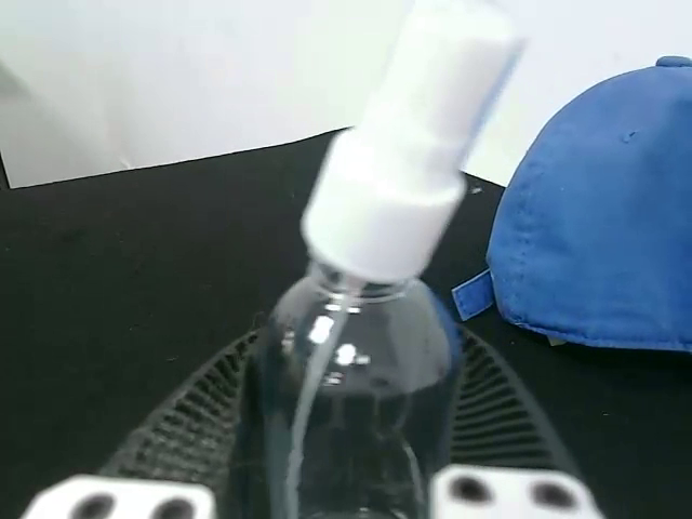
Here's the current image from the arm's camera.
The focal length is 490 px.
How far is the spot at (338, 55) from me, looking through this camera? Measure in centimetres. 53.3 centimetres.
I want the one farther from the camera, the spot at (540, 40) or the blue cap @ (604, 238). The spot at (540, 40).
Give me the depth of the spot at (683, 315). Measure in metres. 0.208 metres.
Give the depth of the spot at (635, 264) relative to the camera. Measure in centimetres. 20.6 centimetres.
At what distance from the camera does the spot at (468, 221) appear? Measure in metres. 0.329 metres.
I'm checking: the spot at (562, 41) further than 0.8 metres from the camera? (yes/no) No.
